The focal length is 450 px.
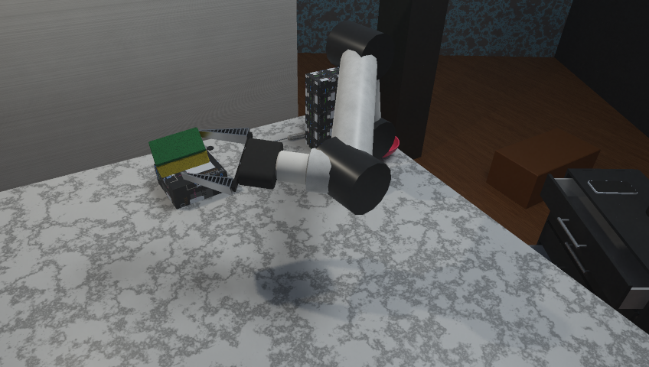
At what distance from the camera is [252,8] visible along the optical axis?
1554 mm

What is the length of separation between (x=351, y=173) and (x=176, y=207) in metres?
0.533

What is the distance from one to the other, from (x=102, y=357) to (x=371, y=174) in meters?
0.546

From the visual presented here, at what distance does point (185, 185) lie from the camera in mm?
1057

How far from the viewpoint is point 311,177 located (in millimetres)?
756

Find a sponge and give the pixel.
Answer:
[178,152]

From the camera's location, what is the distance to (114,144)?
1554mm

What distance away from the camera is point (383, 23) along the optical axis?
2417 millimetres

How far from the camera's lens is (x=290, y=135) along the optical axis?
134.1cm

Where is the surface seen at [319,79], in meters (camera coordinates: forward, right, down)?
(1.179, -0.013, -0.274)

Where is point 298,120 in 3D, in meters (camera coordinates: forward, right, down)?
(1.452, -0.083, -0.204)

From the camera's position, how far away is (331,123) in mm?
1261

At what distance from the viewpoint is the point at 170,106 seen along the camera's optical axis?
1.586 meters

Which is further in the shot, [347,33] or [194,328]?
[347,33]

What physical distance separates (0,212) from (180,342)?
61.0 cm

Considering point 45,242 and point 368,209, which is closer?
point 368,209

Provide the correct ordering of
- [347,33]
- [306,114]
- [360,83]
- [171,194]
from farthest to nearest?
[306,114], [171,194], [347,33], [360,83]

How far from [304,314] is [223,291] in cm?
16.8
